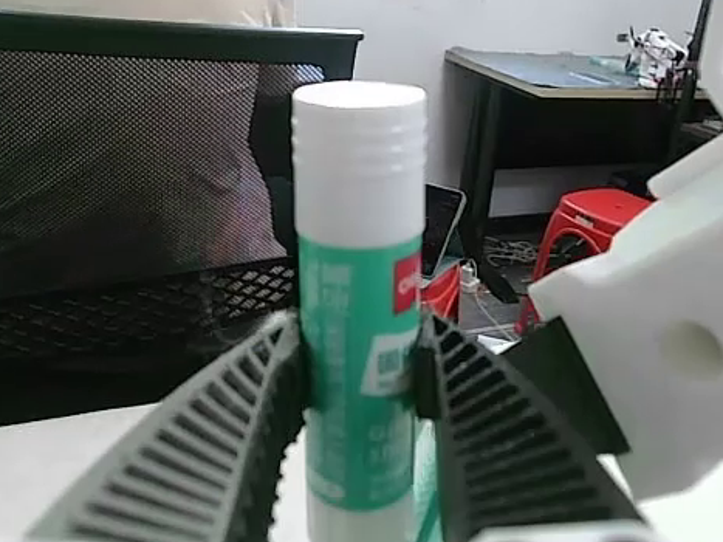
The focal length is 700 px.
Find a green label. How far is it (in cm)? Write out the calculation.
Position in the image: (358, 310)
Edge pixels: (311, 374), (409, 374)
Size in the image = 409 − 311 = 98 px
Real size ≈ 1.7 cm
Depth = focal length × real size ÷ size in the image = 700 × 1.7 ÷ 98 = 12.1 cm
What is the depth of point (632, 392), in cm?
13.6
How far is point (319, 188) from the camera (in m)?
0.112
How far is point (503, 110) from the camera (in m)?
2.221
